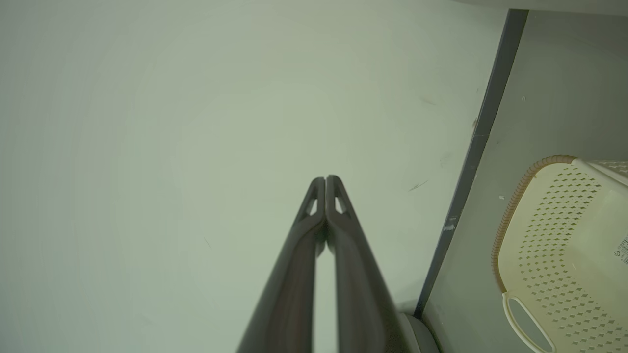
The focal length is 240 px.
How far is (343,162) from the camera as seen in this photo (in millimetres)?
441

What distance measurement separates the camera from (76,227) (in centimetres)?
42.4

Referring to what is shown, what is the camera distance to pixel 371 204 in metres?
0.490
